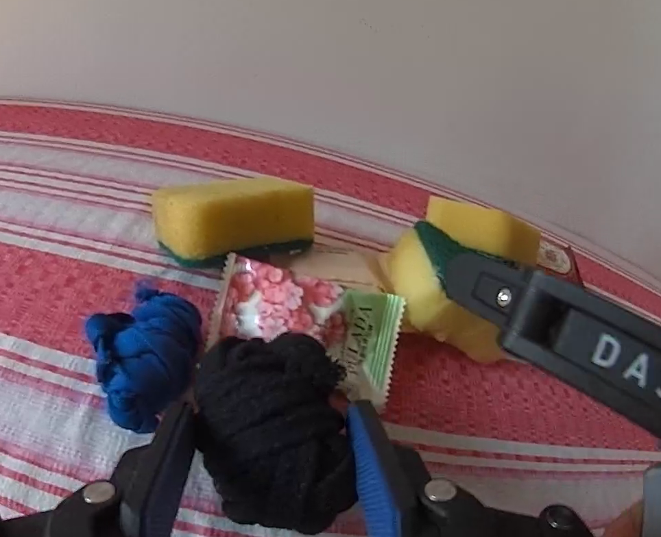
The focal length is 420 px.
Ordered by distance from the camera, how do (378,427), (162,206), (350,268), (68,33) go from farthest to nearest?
(68,33) → (350,268) → (162,206) → (378,427)

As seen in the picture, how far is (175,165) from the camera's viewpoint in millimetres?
253

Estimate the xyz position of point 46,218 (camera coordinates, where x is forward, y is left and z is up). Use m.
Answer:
(0.183, 0.147, 0.029)

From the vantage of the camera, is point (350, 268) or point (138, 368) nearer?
point (138, 368)

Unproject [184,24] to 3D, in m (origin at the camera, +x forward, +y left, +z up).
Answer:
(0.266, 0.101, 0.188)

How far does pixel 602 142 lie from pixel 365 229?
28.3 cm

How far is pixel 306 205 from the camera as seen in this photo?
0.190 meters

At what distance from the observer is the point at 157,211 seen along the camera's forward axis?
0.574 feet

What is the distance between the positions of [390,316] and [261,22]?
23.8 cm

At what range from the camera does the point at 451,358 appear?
20.1cm

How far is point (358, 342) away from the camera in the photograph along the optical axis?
0.541ft

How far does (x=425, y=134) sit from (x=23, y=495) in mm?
357

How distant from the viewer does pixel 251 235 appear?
0.175 meters

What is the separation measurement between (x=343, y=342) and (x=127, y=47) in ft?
0.925

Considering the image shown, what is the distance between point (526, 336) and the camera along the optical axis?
81 mm

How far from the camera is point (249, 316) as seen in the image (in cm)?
15.1

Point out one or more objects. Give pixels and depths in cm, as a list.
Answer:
- green sachet (367, 341): 16.7 cm
- yellow sponge (234, 221): 16.9 cm
- pink sachet (282, 307): 15.4 cm

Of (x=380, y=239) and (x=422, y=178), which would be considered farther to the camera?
(x=422, y=178)
